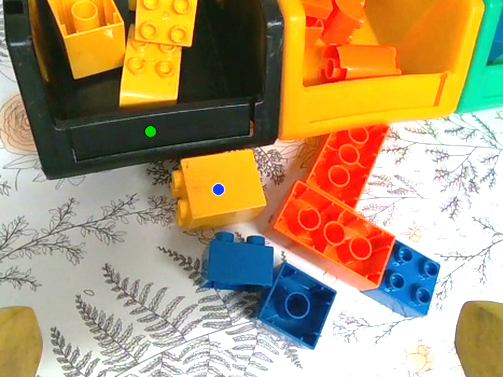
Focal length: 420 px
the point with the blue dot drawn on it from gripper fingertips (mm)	120
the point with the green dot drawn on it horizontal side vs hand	left
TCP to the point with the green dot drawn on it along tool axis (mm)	121
